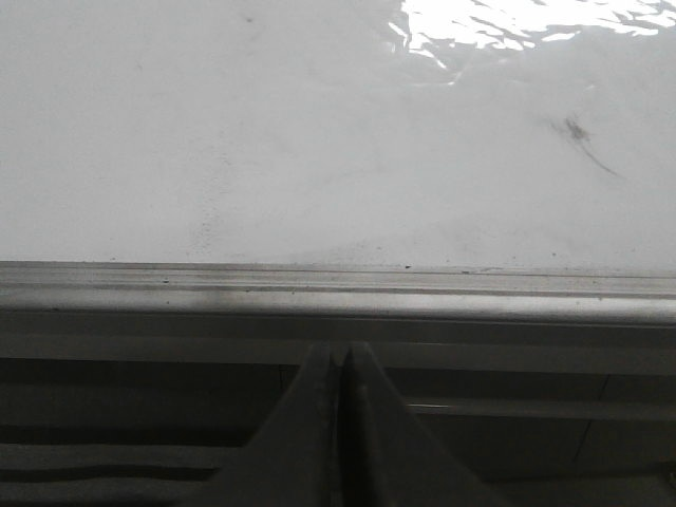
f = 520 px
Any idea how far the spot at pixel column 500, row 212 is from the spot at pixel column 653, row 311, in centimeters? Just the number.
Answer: 6.6
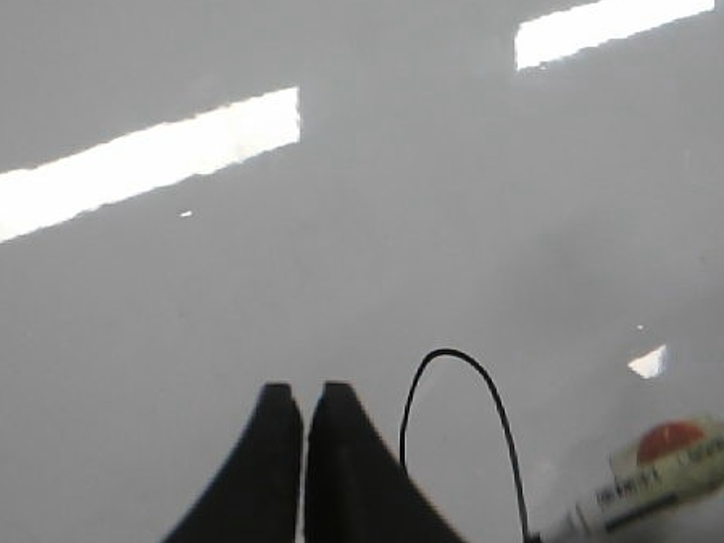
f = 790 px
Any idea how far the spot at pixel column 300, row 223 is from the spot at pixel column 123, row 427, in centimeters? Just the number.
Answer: 10.7
